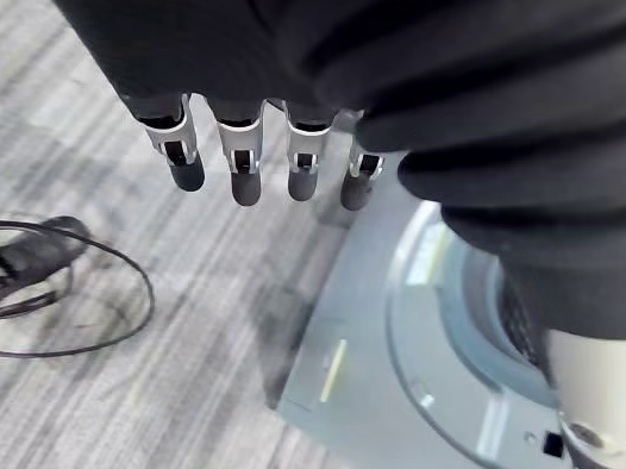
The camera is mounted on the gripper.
Which sits further from the lens, pixel <481, 299> or pixel <86, 467>?
pixel <86, 467>
Of pixel <395, 370> and pixel <283, 252>, is the latter farther from the camera? Write 1 for yes and 0 for no.
1
Which is at less depth: pixel <42, 360> or pixel <570, 401>?
pixel <570, 401>
the depth at pixel <125, 156>?
22.2 inches
Pixel <570, 401> is how far from pixel <86, 467>?
23.6 inches
How far is pixel <481, 299> located from pixel <395, 370>?
5.0 inches
For the log: distance between pixel <42, 360> and pixel <125, 156>?
12.3 inches
